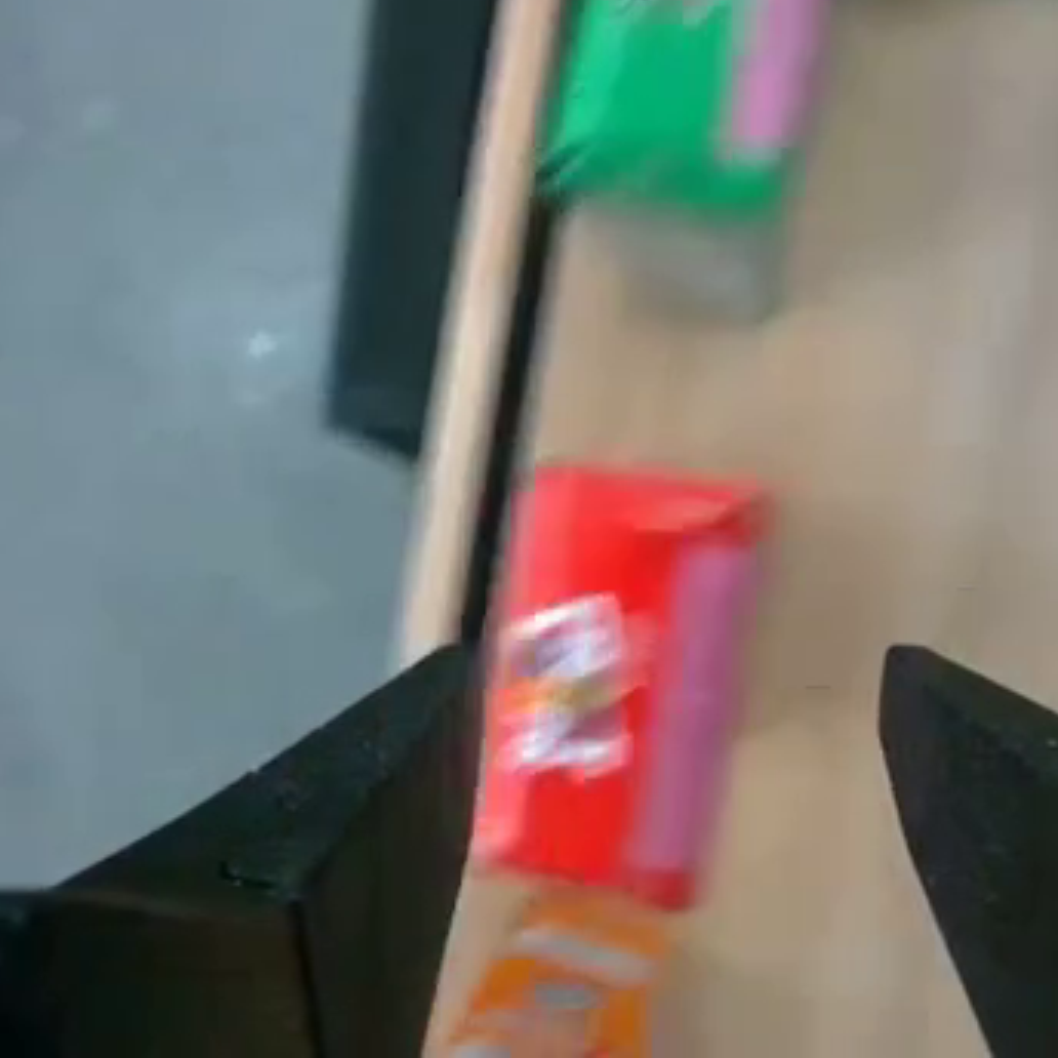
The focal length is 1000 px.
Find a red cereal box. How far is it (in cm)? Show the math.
Position in the image: (628, 582)
Edges: (582, 881), (645, 471)
Size in pixels = √((645 − 582)² + (881 − 471)²) = 415 px
Actual size ≈ 6.8 cm
Distance = focal length × actual size / size in pixels = 1000 × 6.8 / 415 = 16.4 cm
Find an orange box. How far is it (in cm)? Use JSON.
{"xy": [567, 991], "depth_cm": 24.7}
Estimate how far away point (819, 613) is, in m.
0.28
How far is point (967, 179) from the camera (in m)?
0.27
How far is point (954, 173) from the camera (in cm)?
26.5
